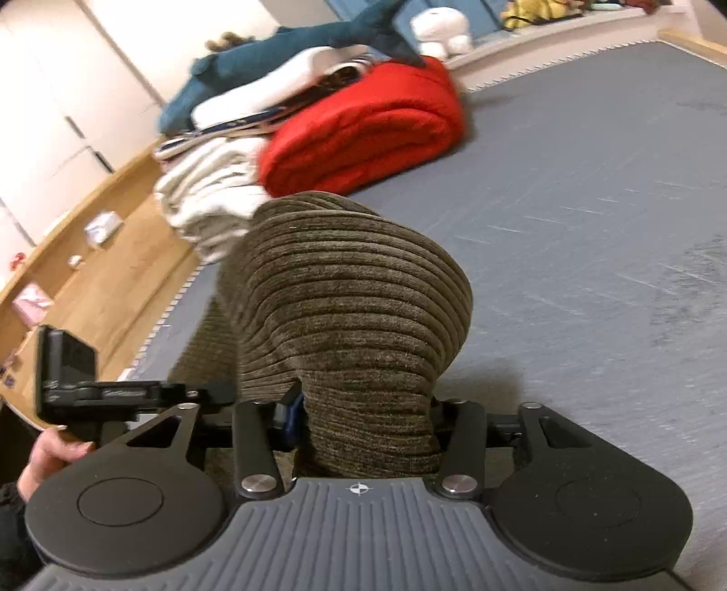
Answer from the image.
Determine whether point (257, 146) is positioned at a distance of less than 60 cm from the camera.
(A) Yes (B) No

B

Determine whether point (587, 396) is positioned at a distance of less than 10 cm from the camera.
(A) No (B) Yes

A

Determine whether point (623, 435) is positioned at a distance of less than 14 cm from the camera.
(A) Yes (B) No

B

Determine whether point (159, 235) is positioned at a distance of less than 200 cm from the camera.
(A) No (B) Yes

B

